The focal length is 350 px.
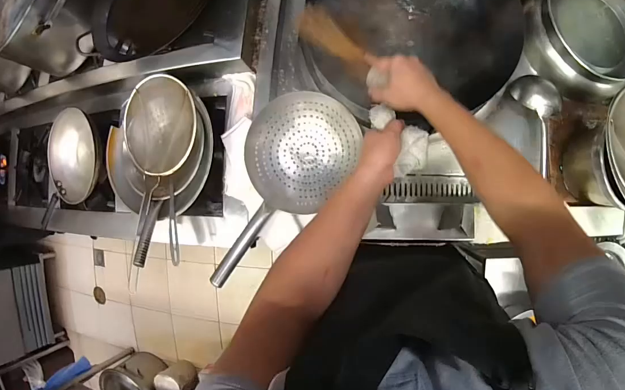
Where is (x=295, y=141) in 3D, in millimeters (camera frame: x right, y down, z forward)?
(-39, -122, 794)

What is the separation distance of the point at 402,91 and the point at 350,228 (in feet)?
0.75

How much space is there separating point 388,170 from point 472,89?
259 millimetres

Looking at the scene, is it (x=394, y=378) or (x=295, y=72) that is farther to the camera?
(x=295, y=72)

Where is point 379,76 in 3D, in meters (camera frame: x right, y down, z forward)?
(0.108, -0.201, 0.562)

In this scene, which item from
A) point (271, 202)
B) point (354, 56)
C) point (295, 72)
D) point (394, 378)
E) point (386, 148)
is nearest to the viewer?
point (394, 378)

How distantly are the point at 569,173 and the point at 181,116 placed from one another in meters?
0.98

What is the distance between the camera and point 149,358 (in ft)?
5.35

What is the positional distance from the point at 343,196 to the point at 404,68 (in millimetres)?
228

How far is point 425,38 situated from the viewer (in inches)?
27.07

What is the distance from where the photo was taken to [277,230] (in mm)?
760

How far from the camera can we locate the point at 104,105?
2.837 feet

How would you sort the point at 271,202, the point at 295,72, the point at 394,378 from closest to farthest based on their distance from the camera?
the point at 394,378 → the point at 271,202 → the point at 295,72

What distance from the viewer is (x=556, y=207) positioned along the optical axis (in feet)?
1.16

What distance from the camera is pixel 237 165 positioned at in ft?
2.61

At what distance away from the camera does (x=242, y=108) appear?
828mm

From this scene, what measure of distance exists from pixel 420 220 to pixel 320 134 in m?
0.29

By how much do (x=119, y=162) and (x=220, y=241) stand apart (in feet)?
1.17

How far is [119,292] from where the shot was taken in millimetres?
1749

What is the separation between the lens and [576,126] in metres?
0.68

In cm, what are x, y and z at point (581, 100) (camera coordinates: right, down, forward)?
(66.7, -24.5, 66.6)

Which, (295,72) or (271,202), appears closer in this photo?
(271,202)
